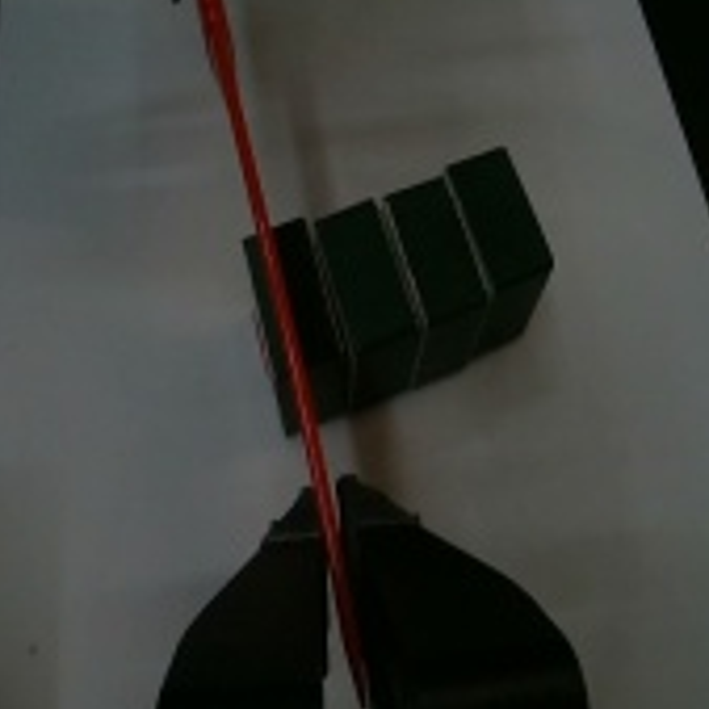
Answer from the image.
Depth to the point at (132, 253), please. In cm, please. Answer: 21.6
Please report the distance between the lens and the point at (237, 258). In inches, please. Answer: 8.5
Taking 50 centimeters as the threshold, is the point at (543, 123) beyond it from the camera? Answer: no
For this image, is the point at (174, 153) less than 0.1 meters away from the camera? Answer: no
